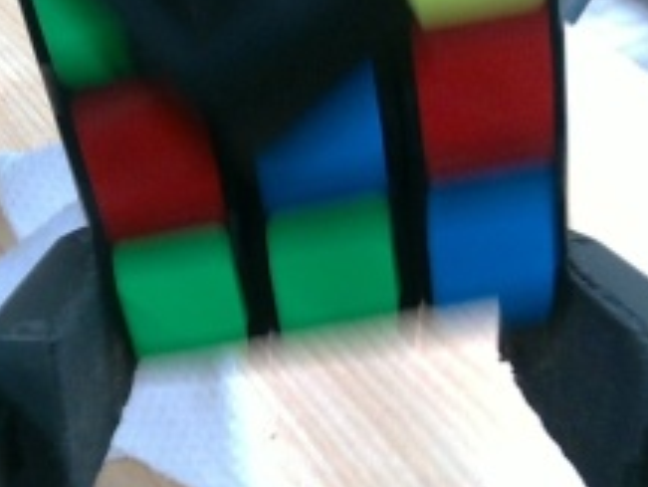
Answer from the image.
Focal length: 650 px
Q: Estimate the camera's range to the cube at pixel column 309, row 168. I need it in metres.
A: About 0.065 metres from the camera.
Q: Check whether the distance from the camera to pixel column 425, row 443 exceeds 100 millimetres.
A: Yep.
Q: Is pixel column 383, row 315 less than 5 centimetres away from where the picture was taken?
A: Nope.
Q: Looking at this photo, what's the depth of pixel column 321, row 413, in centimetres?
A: It's about 19.8 centimetres away.
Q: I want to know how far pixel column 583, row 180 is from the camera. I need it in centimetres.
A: Approximately 35.0 centimetres.
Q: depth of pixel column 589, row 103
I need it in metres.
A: It's about 0.421 metres away.
